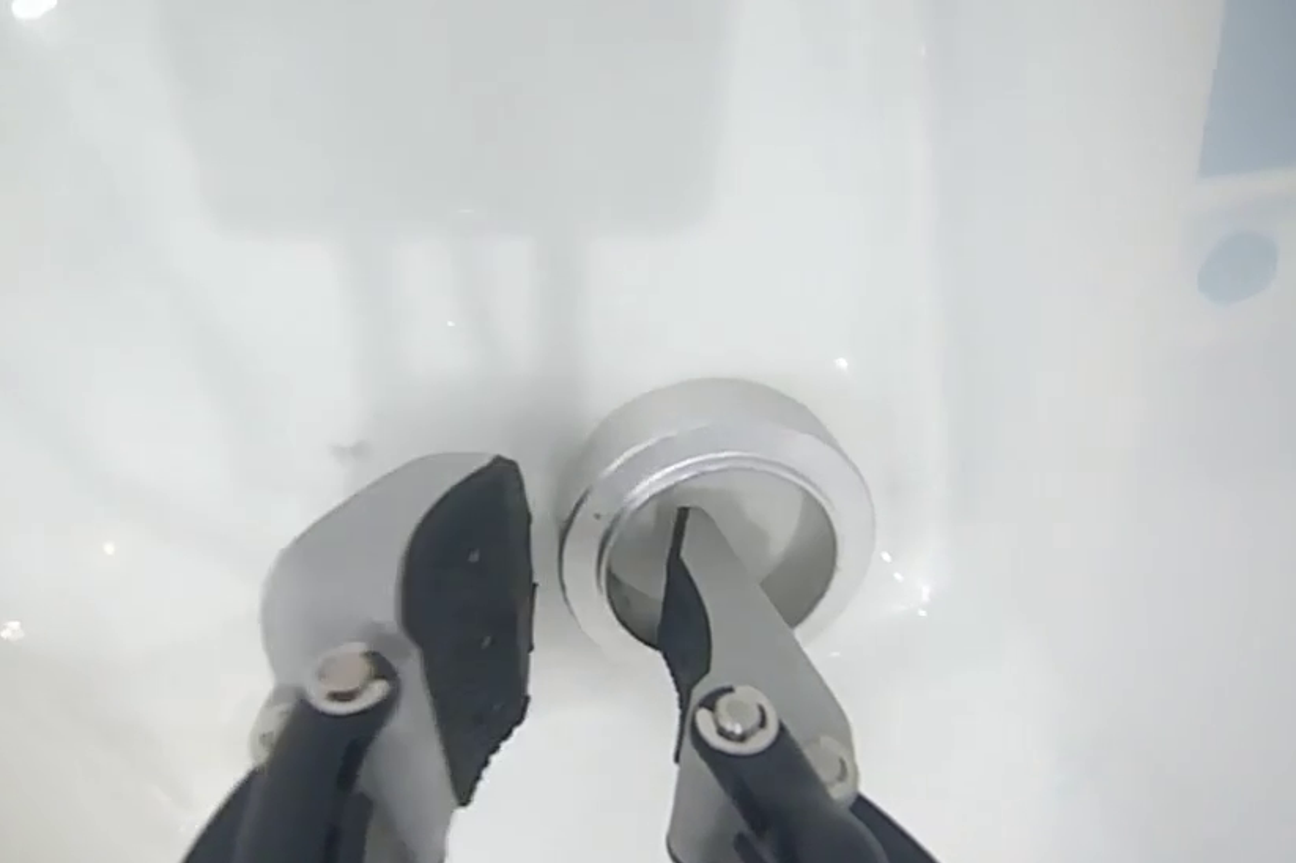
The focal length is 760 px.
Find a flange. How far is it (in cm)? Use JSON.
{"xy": [742, 451], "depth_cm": 11.3}
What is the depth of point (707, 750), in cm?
8.6
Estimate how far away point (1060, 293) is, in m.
0.110
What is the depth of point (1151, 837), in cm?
19.1
